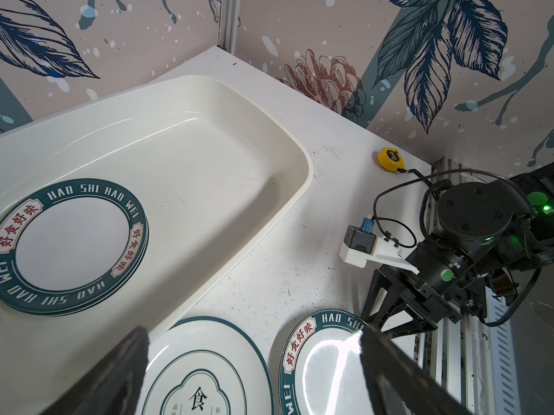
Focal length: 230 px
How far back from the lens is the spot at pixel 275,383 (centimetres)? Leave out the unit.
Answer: 30.7
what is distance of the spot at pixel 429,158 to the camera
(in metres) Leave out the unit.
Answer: 0.725
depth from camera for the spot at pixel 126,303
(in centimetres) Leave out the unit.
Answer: 29.6
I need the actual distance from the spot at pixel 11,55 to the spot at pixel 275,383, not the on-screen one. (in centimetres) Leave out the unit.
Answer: 57.4
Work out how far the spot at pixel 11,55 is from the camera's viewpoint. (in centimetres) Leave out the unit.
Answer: 30.1
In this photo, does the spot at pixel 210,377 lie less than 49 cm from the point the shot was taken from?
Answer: yes
